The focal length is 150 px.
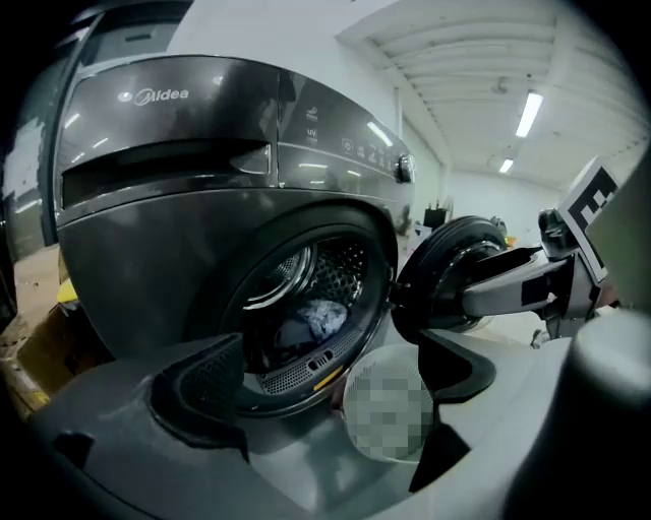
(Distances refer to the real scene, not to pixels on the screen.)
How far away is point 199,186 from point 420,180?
3.638 metres

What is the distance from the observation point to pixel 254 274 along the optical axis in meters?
0.151

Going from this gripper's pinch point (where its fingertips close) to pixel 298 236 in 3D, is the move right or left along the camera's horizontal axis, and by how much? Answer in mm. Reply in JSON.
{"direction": "left", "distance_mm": 43}

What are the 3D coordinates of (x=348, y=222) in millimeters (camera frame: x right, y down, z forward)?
(27, -53, 218)

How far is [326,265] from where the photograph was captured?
693 mm

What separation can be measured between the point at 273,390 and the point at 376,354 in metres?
0.313

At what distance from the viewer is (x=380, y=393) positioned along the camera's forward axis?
1.479 ft

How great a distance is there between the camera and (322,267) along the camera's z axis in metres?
0.711

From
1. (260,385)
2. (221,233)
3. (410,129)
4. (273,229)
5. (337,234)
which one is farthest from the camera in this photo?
(410,129)

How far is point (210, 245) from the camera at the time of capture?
106 millimetres

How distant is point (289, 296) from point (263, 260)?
62.6 cm

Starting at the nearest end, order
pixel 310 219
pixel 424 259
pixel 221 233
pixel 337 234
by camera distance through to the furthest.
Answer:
pixel 221 233, pixel 310 219, pixel 337 234, pixel 424 259

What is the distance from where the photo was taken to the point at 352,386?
38.1 cm

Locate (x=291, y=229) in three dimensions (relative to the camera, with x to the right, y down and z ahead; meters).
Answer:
(-0.040, -0.032, 0.158)

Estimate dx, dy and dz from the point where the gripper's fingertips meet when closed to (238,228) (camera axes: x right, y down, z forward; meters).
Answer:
(-0.084, -0.080, 0.008)

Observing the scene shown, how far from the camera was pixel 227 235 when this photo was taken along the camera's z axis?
0.113 meters

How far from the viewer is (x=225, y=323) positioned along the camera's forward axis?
14.4 centimetres

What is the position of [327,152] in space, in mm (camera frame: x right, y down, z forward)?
(-3, -116, 148)

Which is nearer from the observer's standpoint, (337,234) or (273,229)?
(273,229)

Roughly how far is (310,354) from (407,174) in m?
0.479

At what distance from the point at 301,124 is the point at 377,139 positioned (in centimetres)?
14.4

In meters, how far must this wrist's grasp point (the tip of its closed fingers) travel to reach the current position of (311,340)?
0.363

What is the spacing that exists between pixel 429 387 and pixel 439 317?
42.2 cm

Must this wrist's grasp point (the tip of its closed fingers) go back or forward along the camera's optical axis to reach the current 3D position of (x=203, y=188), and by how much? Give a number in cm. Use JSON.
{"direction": "back", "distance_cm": 2.0}

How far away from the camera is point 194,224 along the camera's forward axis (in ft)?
0.308

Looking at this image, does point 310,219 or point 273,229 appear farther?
point 310,219

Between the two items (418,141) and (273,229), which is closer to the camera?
(273,229)
